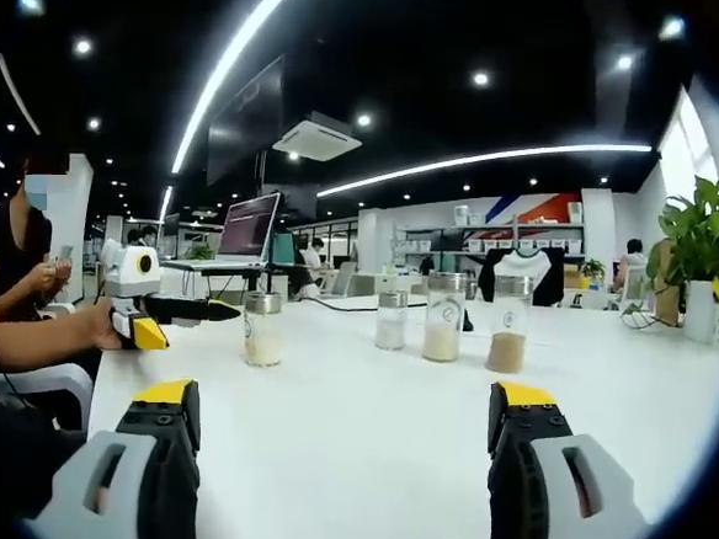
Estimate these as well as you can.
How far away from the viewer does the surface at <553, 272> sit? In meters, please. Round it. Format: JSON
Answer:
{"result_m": 0.9}
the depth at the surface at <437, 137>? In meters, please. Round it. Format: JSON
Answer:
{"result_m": 3.4}
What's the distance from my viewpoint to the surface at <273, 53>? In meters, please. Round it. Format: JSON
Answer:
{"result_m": 1.8}
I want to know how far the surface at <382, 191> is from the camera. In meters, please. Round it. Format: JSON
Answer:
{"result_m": 5.4}
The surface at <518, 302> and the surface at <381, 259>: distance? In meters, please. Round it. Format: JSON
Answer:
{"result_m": 5.5}
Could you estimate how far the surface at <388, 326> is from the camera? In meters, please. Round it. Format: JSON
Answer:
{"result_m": 0.4}
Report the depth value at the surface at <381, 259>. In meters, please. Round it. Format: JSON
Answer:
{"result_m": 5.8}
